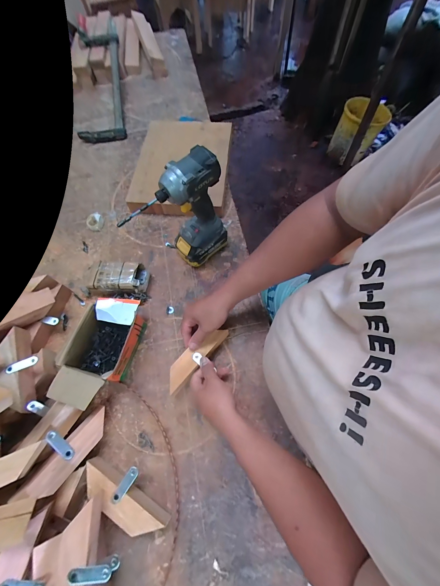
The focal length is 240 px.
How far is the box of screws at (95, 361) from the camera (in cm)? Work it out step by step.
Edge pixels: (125, 299), (72, 407)
Real span ≈ 23.9 cm
Span in the image = √((125 - 72)² + (407 - 299)²) = 120 px
Depth = focal length · real span / span in the image = 240 · 23.9 / 120 = 47.8 cm
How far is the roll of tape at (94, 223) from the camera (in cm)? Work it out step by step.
Edge pixels: (96, 212), (96, 231)
Real span ≈ 5.2 cm
Span in the image = 231 - 212 = 19 px
Depth = focal length · real span / span in the image = 240 · 5.2 / 19 = 65.7 cm
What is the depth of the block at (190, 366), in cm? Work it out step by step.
Edge pixels: (226, 329), (169, 392)
Real span ≈ 16.4 cm
Span in the image = √((226 - 169)² + (392 - 329)²) = 85 px
Depth = focal length · real span / span in the image = 240 · 16.4 / 85 = 46.3 cm
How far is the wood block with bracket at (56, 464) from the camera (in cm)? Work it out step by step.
Edge pixels: (103, 406), (12, 502)
Real span ≈ 22.1 cm
Span in the image = √((103 - 12)² + (502 - 406)²) = 132 px
Depth = focal length · real span / span in the image = 240 · 22.1 / 132 = 40.2 cm
